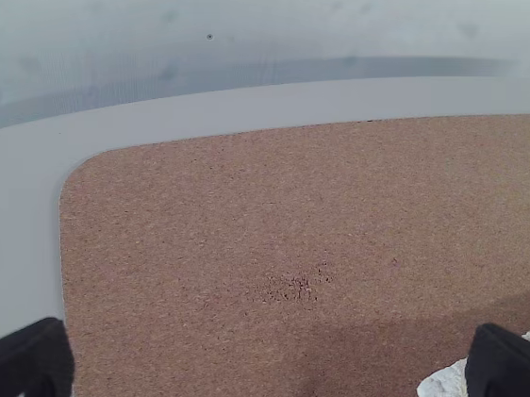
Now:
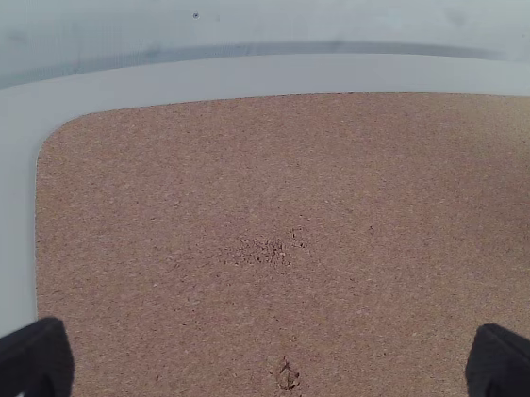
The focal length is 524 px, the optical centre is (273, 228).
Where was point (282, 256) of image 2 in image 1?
[308, 291]
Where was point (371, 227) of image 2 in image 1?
[394, 259]
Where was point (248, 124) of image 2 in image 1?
[270, 158]
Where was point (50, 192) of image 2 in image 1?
[75, 233]
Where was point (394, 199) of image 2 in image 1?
[416, 229]
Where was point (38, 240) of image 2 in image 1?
[65, 282]
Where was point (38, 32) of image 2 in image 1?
[50, 58]
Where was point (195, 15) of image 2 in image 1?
[209, 36]
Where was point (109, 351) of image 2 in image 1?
[143, 391]
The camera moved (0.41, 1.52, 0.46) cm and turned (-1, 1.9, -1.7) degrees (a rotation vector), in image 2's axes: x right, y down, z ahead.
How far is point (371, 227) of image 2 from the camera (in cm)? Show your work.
In image 1: (394, 259)
Lens distortion: small
Corrected for the turn = (394, 259) rotated by (1, -1.9, 1.7) degrees = (375, 253)
Parallax in y = 253 - 227 = 26 px
Pixels from centre = 253 - 228 = 25 px
Depth = (focal length · move down - pixels from centre · move ahead) / parallax = (524 · 1.52 - 25 · 0.46) / 26 = (796.48 - 11.5) / 26 = 784.98 / 26 = 30.2 cm
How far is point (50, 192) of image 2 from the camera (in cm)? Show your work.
In image 1: (75, 233)
Lens distortion: too large to triangulate
Depth by eye ≈ 28.0 cm
